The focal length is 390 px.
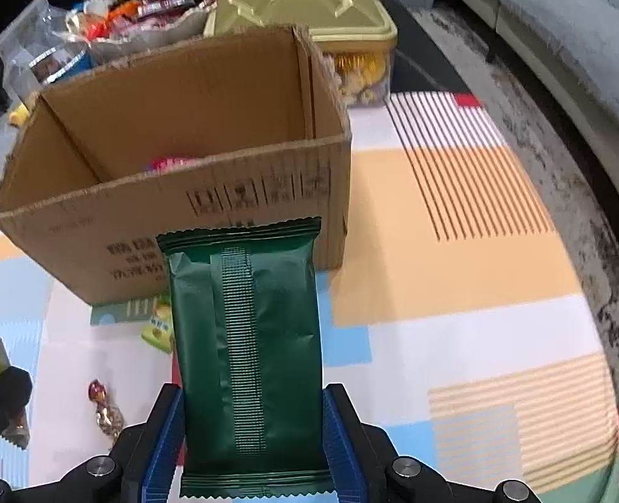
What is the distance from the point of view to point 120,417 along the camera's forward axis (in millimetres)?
257

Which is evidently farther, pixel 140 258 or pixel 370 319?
pixel 370 319

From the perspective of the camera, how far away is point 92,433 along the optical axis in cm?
25.4

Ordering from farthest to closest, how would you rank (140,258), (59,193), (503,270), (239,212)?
(503,270) → (59,193) → (140,258) → (239,212)

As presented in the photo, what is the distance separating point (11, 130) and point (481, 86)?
1802 millimetres

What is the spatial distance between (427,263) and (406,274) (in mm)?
23

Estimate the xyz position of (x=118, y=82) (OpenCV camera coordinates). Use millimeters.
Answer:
(-154, -148, 276)

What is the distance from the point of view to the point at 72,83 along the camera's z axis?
0.260m

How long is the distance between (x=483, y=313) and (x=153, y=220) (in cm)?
26.5

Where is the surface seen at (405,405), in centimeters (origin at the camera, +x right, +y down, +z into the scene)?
(7.4, 11.2, 26.6)

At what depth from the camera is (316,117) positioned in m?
0.303

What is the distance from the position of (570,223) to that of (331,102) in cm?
88.9

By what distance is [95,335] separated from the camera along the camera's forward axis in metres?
0.301

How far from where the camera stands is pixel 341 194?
0.771 ft

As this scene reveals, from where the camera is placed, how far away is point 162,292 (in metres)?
0.308

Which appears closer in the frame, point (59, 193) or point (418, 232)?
point (59, 193)

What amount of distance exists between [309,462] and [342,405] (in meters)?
0.027

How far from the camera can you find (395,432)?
255 mm

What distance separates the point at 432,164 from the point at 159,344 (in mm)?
321

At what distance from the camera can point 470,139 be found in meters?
0.412

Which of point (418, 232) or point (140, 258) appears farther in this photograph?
point (418, 232)

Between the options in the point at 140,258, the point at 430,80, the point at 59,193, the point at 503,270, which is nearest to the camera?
the point at 140,258

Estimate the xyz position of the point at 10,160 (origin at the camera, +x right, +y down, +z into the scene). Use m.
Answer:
(-0.212, -0.073, 0.212)
